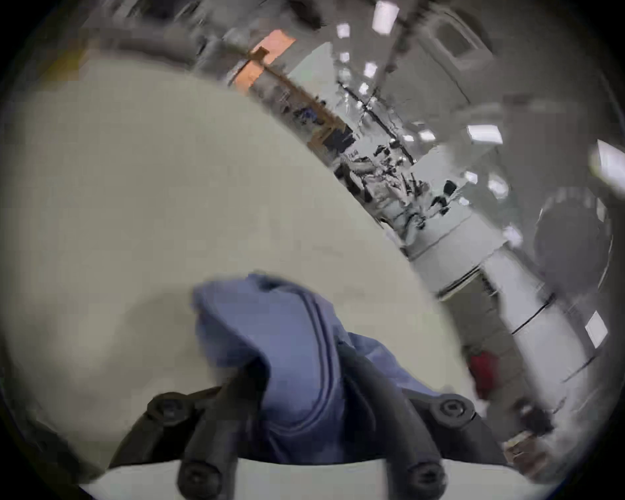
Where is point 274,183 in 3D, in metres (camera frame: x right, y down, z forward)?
(-0.079, -0.139, 0.371)

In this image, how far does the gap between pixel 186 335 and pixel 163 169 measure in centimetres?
19.3

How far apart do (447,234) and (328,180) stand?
3.287 m

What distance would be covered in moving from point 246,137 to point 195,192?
1.103 feet

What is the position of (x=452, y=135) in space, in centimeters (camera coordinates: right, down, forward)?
(436.2, -358.4, 409.8)

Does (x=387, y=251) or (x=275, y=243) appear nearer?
(x=275, y=243)

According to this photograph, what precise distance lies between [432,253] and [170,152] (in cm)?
374.6

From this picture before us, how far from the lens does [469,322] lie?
0.884 metres

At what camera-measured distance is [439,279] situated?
2590mm

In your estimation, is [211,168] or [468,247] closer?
[211,168]

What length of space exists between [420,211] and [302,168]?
2195 mm

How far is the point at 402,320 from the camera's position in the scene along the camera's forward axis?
40.2 centimetres

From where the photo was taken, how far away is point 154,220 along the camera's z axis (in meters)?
0.133

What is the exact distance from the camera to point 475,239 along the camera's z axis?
2363mm

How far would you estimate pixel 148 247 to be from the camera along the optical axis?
0.117m

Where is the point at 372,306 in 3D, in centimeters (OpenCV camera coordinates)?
(11.5, 10.8, 33.7)

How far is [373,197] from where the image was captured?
463.4cm

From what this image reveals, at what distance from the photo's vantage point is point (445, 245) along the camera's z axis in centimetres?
286.8

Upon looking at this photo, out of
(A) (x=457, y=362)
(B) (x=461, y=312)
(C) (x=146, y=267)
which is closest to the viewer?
(C) (x=146, y=267)

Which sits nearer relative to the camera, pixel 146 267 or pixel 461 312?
pixel 146 267

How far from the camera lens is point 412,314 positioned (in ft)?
1.593

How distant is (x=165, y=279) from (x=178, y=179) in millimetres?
136

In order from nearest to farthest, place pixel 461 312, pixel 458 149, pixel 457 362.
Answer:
pixel 457 362 → pixel 461 312 → pixel 458 149
